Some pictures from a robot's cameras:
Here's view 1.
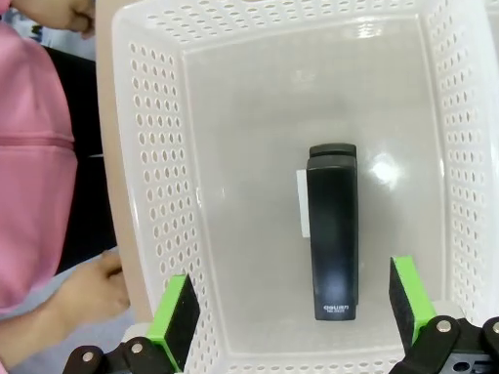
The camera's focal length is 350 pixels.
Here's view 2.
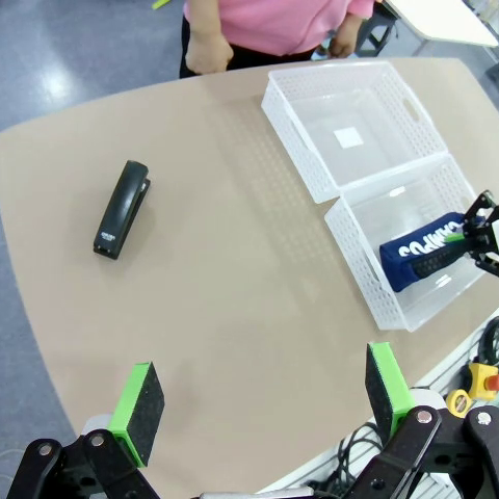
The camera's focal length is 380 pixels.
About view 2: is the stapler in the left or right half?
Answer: left
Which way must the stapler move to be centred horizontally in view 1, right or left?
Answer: left
